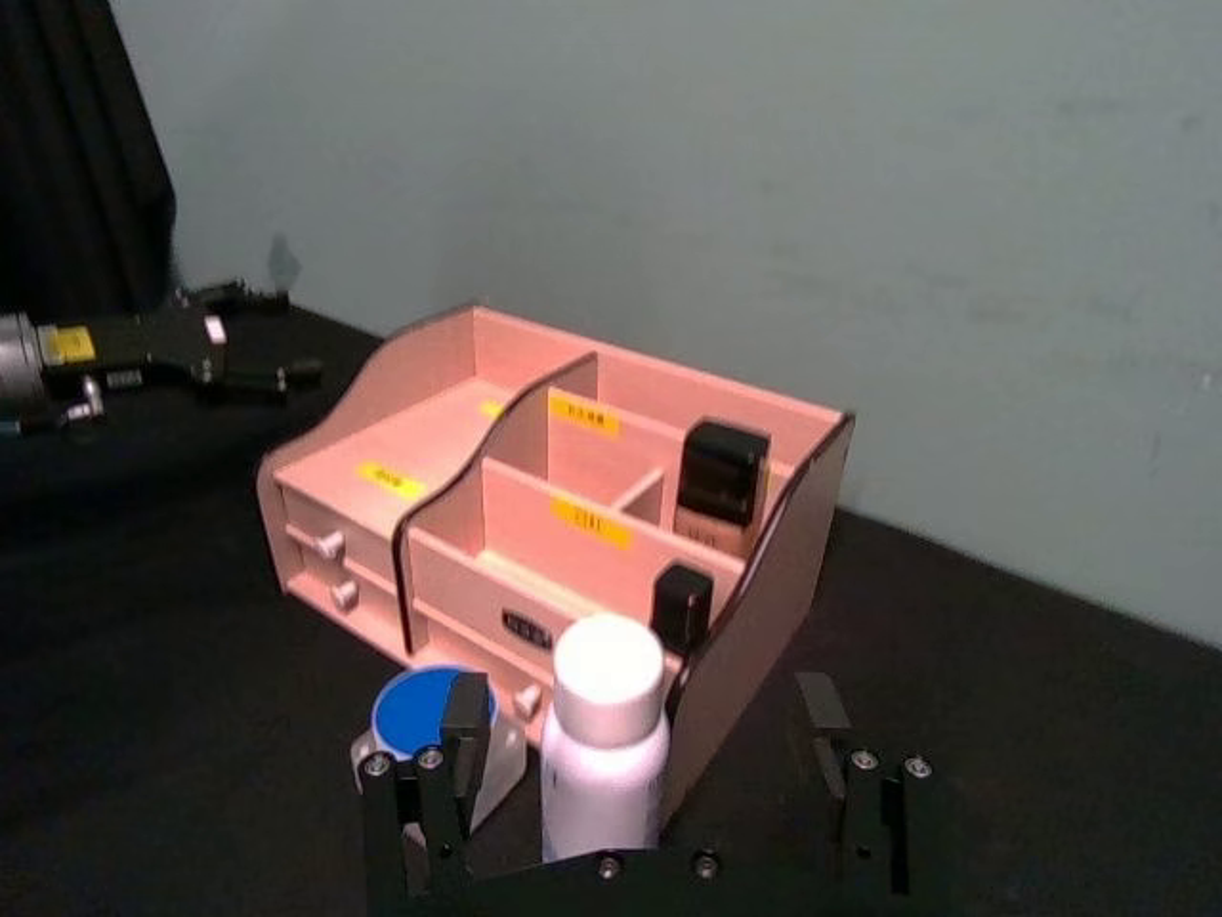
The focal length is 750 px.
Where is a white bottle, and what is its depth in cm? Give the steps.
Pixel: (604, 749)
Opposite edges: (543, 737), (669, 737)
Size in the image = 669 − 543 = 126 px
Physical size ≈ 4.1 cm
Distance from the camera = focal length × physical size / size in the image = 750 × 4.1 / 126 = 24.4 cm
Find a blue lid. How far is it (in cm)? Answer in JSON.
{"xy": [409, 707], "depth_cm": 32.6}
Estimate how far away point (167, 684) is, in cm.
39.9
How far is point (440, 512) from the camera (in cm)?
39.6
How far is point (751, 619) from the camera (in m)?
0.350
